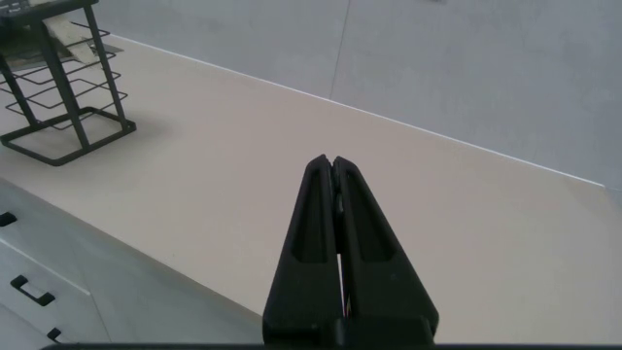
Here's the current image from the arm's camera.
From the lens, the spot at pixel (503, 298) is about 371 millimetres away.
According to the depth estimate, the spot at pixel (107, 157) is 487 millimetres from the camera.
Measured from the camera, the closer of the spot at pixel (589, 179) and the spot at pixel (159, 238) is the spot at pixel (159, 238).
